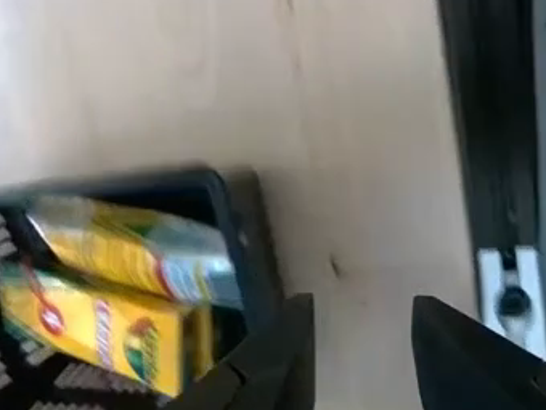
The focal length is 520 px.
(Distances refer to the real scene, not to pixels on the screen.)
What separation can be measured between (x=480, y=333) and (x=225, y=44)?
14.3cm

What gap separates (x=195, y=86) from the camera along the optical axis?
200 millimetres

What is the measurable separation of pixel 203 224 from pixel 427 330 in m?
0.126

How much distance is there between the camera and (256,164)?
20.0cm

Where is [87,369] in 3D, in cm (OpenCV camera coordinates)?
(-8.9, 7.9, 25.4)

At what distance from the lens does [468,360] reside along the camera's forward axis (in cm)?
7.2

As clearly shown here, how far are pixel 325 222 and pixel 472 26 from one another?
8.4cm

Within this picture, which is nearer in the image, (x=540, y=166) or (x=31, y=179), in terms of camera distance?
(x=540, y=166)

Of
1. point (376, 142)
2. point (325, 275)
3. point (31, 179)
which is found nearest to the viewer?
point (376, 142)

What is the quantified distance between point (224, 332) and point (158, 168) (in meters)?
0.073

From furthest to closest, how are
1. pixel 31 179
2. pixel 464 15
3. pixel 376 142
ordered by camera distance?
pixel 31 179 > pixel 376 142 > pixel 464 15

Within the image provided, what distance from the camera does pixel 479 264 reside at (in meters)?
0.178

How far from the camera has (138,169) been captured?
0.221 m

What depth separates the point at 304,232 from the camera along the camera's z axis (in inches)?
7.92

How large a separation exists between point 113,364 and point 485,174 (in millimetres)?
159

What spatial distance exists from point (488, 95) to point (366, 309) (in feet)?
0.299

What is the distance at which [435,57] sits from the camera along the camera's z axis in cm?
16.4

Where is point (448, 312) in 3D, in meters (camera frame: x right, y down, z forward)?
(0.032, 0.019, 0.091)

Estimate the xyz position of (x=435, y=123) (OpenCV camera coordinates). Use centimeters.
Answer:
(5.4, -2.7, 17.0)

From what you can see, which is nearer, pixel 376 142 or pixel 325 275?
pixel 376 142

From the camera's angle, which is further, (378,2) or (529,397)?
(378,2)

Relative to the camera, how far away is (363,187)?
0.187m

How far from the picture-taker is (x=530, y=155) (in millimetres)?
162
